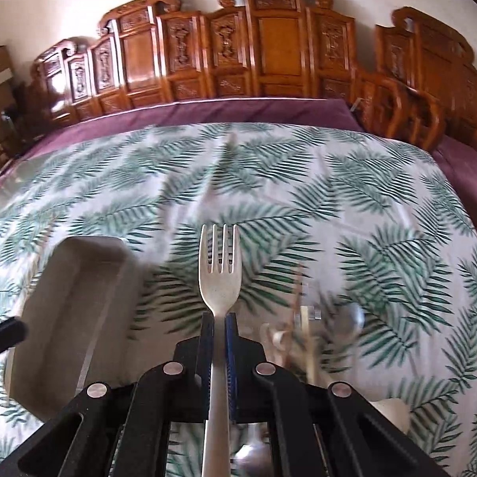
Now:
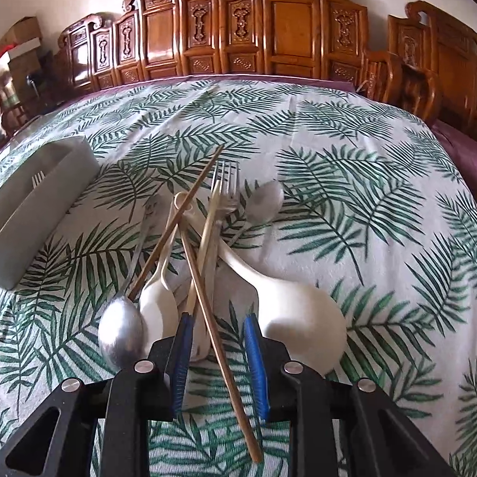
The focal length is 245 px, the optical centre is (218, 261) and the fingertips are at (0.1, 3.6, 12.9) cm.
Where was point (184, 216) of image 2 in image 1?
[290, 356]
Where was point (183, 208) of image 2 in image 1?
[288, 348]
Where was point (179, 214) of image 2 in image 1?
[286, 356]
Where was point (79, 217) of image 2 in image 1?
[153, 346]
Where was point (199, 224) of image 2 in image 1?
[301, 359]
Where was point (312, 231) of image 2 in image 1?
[382, 341]
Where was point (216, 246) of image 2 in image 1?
[320, 378]
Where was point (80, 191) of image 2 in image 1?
[135, 306]
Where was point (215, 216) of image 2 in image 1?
[316, 352]
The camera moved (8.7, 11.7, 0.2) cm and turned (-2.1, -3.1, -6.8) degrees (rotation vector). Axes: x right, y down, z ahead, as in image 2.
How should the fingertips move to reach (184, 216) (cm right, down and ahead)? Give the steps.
Match in image 1: (290, 356)
Lens distortion: too large to triangulate
Estimated depth ≈ 18.6 cm
Right of the camera = (x − centre x) × depth ÷ focal length = (184 − 218) × 18.6 ÷ 245 = -2.6 cm
Down from the camera = (y − centre y) × depth ÷ focal length = (216 − 261) × 18.6 ÷ 245 = -3.4 cm
From the fingertips = (right, down, depth) − fingertips = (-2.6, -3.4, 18.6) − (0.1, 3.6, 12.9) = (-2.7, -7.0, 5.7) cm
Between the fingers? no
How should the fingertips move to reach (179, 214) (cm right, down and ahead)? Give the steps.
Match in image 1: (286, 356)
Lens distortion: too large to triangulate
Estimated depth ≈ 18.3 cm
Right of the camera = (x − centre x) × depth ÷ focal length = (179 − 218) × 18.3 ÷ 245 = -2.9 cm
Down from the camera = (y − centre y) × depth ÷ focal length = (214 − 261) × 18.3 ÷ 245 = -3.5 cm
From the fingertips = (right, down, depth) − fingertips = (-2.9, -3.5, 18.3) − (0.1, 3.6, 12.9) = (-3.0, -7.1, 5.4) cm
Between the fingers? no
